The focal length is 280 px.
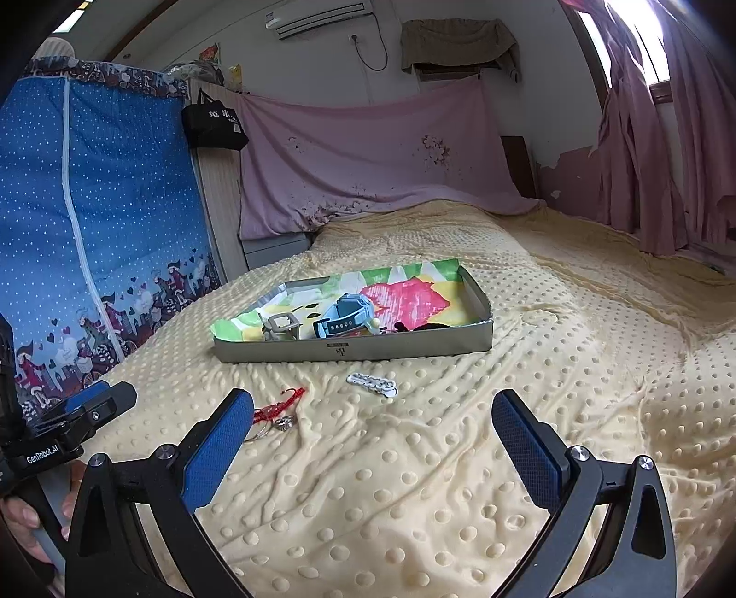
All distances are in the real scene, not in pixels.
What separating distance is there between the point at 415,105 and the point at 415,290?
168.9cm

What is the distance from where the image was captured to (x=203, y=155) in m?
1.24

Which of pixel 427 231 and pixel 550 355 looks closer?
pixel 550 355

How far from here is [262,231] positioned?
5.009 ft

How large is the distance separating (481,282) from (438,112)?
5.349 feet

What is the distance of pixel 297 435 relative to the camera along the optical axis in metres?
0.22

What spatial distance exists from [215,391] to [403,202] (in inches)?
53.19

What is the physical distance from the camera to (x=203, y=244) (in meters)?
1.18

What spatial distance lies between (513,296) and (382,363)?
24.6cm

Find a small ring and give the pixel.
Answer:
(284, 422)

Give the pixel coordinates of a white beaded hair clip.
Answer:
(372, 383)

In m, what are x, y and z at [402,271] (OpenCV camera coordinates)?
(0.063, -0.050, 0.510)

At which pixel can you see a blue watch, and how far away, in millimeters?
(346, 317), 348 millimeters

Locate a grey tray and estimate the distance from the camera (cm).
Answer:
[413, 346], 28.4 cm

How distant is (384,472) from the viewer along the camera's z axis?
159 millimetres

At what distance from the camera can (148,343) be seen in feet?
1.44

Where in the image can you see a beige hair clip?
[280,324]

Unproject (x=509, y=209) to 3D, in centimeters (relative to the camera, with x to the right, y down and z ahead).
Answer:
(76.2, -49.3, 135.0)

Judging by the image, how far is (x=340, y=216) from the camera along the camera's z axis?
4.927 feet

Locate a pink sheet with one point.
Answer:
[368, 169]

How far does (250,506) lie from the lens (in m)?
0.15

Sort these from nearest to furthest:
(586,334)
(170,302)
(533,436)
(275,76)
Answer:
1. (533,436)
2. (586,334)
3. (170,302)
4. (275,76)

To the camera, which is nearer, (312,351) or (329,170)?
(312,351)
